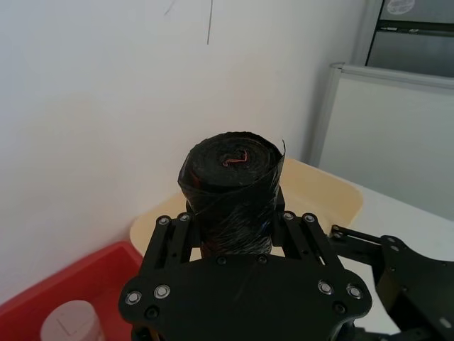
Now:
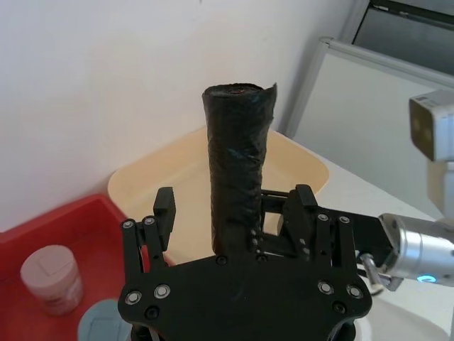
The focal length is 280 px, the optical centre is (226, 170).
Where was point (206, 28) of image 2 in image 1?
[216, 66]
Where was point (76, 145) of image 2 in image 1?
[95, 192]
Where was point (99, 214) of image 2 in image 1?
[122, 262]
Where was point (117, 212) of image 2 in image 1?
[139, 259]
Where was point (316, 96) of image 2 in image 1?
[335, 122]
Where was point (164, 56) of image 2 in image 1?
[178, 96]
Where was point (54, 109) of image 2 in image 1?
[72, 158]
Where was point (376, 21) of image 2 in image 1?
[386, 42]
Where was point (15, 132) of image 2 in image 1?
[35, 184]
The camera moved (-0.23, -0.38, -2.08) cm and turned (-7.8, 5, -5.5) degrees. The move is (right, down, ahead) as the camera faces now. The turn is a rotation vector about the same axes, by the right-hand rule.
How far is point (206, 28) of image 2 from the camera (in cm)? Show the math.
Same point in image 1: (216, 66)
Lens distortion: small
Corrected for the turn = (216, 66) rotated by (7.8, -5, 5.5) degrees = (203, 18)
Shift in y = 18 - 28 = -10 px
Pixels from centre = 18 - 170 = -152 px
Depth = (focal length * move down - pixels from centre * move ahead) / shift = (280 * (-0.38) - (-152) * (-2.08)) / (-10) = (-106.4 - 316.16) / (-10) = -422.56 / (-10) = 42.3 cm
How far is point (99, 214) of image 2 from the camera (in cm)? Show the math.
Same point in image 1: (122, 262)
Lens distortion: small
Corrected for the turn = (122, 262) rotated by (7.8, -5, 5.5) degrees = (90, 213)
Shift in x = 90 - 99 = -9 px, too small to triangulate
Estimated depth ~ 40.6 cm
